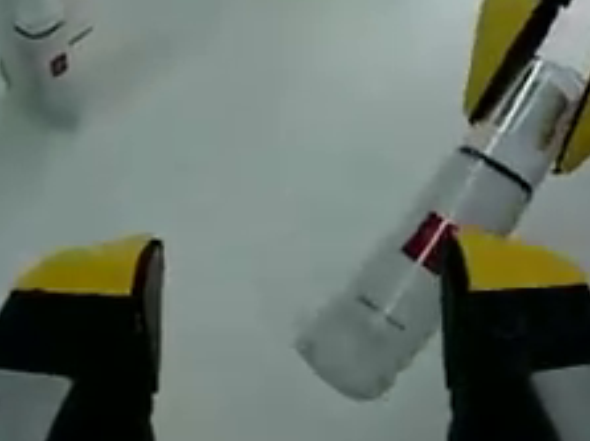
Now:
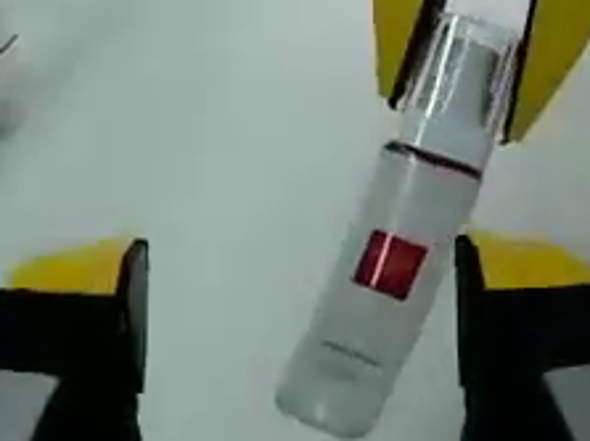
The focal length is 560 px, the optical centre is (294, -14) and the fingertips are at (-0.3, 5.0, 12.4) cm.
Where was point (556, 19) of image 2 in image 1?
out of view
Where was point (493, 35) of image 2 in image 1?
[566, 81]
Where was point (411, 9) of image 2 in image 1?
[504, 43]
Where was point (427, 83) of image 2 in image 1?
[505, 107]
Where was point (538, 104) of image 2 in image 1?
out of view
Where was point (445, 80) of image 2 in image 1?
[520, 108]
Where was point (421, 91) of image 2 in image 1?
[499, 113]
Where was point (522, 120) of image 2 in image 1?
[575, 155]
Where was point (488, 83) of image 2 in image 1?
[554, 120]
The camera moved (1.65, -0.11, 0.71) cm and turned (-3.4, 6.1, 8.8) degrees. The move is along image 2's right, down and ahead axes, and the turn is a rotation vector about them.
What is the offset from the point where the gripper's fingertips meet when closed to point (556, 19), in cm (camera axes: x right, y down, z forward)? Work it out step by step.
In image 1: out of view, so can't triangulate
Depth ≈ 13.1 cm
Right of the camera ≈ 6.7 cm
Down from the camera ≈ 0.9 cm
Offset = (right, down, depth) − fingertips = (6.7, 0.9, 13.1) − (-0.3, 5.0, 12.4) = (7.0, -4.1, 0.7) cm
Between the fingers? no
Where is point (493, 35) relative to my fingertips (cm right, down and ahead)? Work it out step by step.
In image 1: (566, 81)
Lens distortion: too large to triangulate
Depth ≈ 14.5 cm
Right of the camera ≈ 5.4 cm
Down from the camera ≈ 1.3 cm
Offset = (right, down, depth) − fingertips = (5.4, 1.3, 14.5) − (-0.3, 5.0, 12.4) = (5.7, -3.7, 2.1) cm
Between the fingers? no
